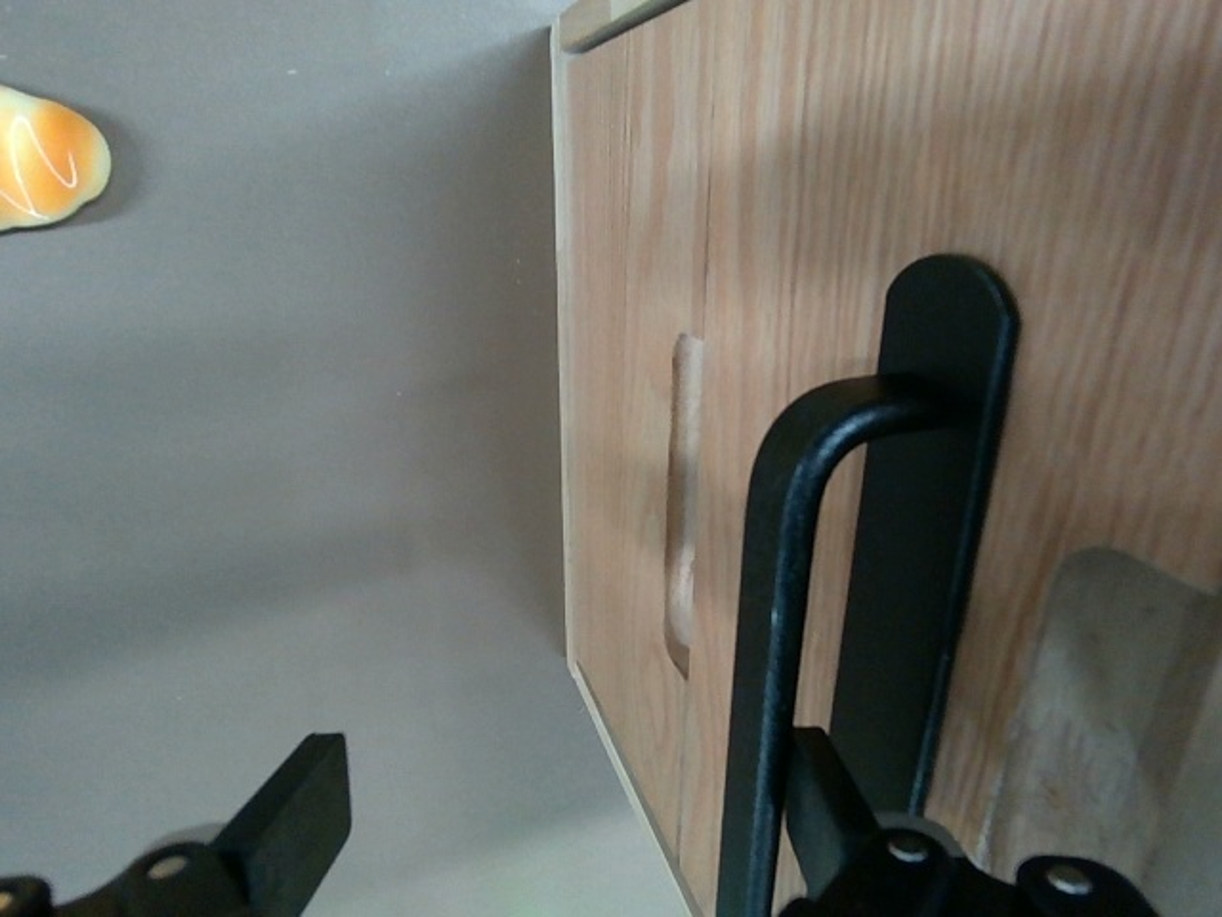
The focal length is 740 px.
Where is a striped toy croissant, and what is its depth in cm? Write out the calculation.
Pixel: (52, 153)
Opposite edges: (55, 104), (55, 220)
Size in the image = 220 - 104 = 116 px
Real size ~ 4.0 cm
Depth = focal length * real size / size in the image = 740 * 4.0 / 116 = 25.5 cm
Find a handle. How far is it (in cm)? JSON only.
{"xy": [940, 390], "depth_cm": 12.8}
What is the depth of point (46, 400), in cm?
30.6
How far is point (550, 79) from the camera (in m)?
0.33
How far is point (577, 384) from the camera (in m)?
0.35
